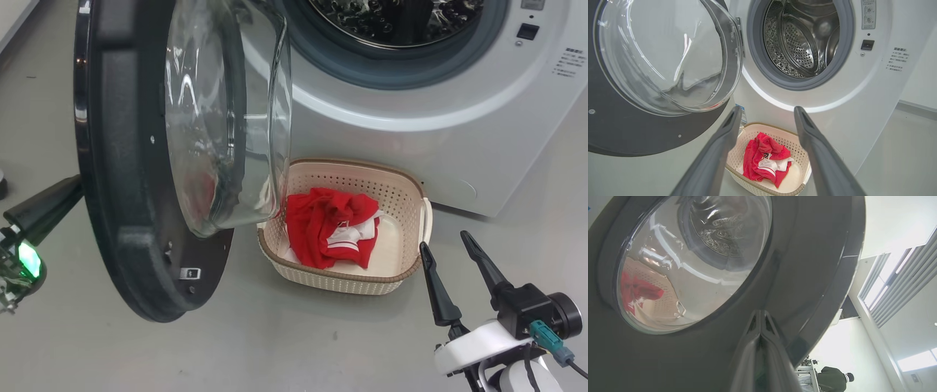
How far does the camera sit from the spot at (x=807, y=89), in mm? Answer: 431 mm
Measure how far the white washing machine @ (x=860, y=89) and the cream basket @ (x=779, y=131) are from each other. In mm, please. Answer: 315 mm
Please report the distance between the lens and the white washing machine @ (x=860, y=89). In mm, please. Answer: 320 mm
please estimate depth for the spot at (x=636, y=166)
In mm, please. Answer: 575 mm
Distance, the spot at (x=807, y=89) to the spot at (x=793, y=69), in mm? Answer: 376 mm
